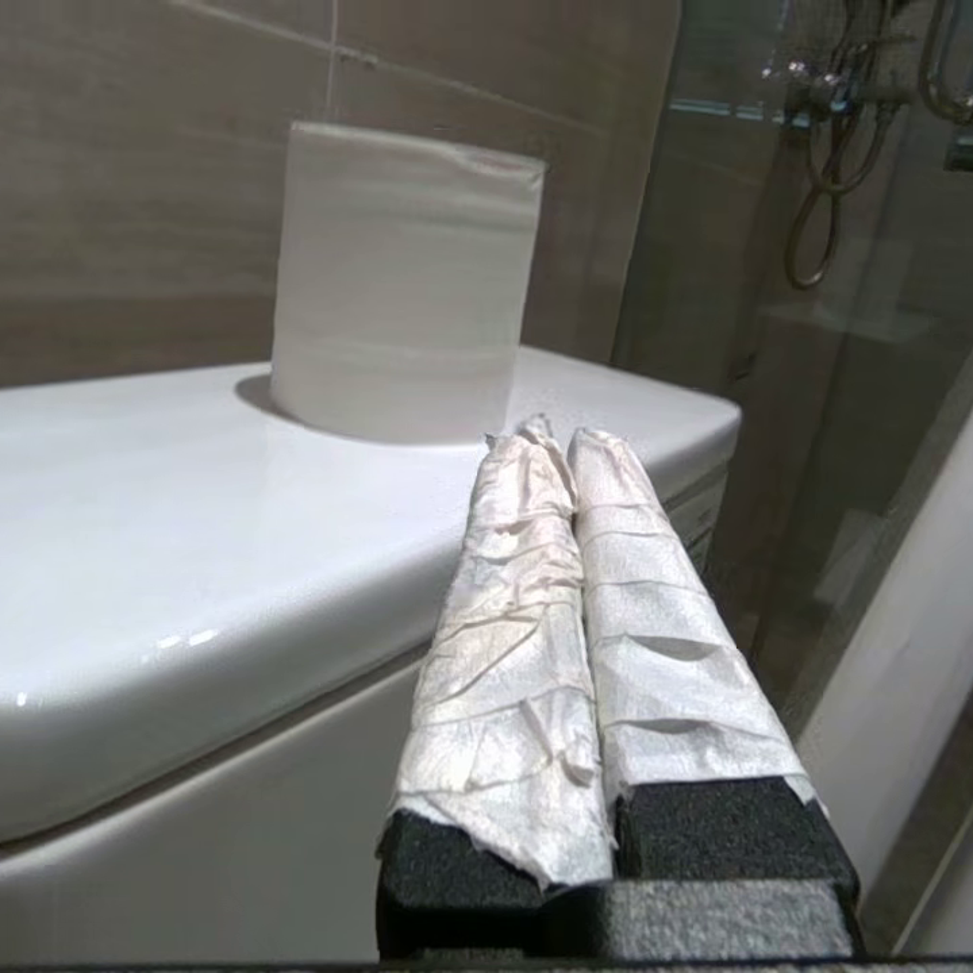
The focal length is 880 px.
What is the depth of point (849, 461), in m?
1.007
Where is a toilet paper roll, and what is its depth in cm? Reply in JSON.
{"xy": [402, 279], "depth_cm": 28.6}
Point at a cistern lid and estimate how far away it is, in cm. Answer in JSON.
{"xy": [84, 541], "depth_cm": 19.0}
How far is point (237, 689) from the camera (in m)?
0.172
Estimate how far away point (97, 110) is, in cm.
36.2
